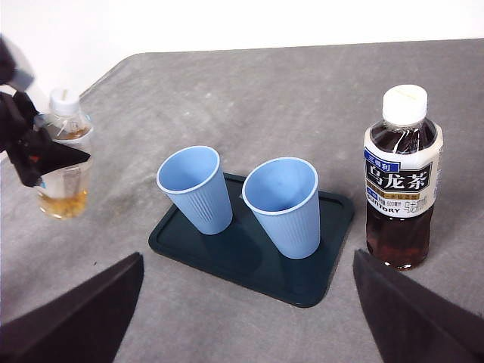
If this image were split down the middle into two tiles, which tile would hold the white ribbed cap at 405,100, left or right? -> right
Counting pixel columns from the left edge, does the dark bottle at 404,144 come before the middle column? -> no
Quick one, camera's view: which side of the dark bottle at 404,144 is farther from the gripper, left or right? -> right
